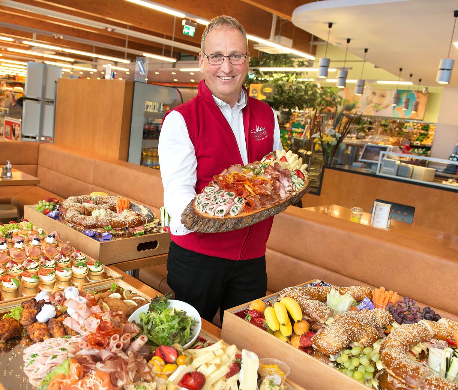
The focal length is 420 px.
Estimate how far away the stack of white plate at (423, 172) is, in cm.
588.3
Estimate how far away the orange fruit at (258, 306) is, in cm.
162.4
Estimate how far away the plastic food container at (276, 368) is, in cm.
124.0
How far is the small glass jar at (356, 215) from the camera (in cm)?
358.0
